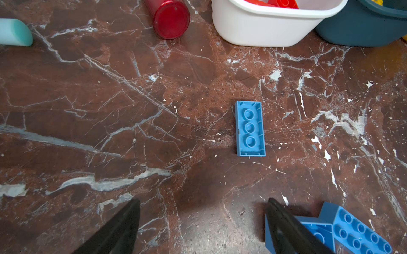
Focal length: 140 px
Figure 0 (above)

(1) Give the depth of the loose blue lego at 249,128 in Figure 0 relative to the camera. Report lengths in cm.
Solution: 17.7 cm
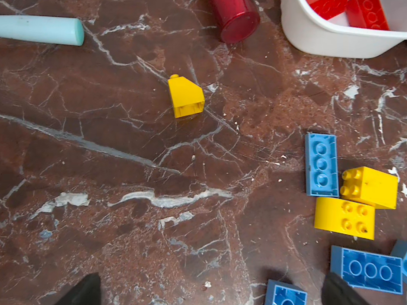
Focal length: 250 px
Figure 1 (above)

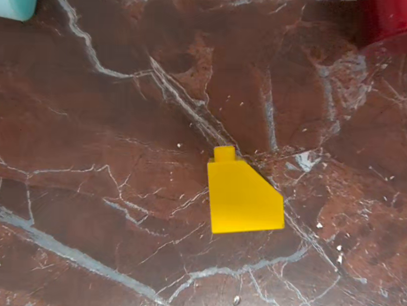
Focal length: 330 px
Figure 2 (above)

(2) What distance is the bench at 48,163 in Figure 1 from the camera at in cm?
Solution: 25.3 cm
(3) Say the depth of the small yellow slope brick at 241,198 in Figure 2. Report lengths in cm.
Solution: 14.3 cm
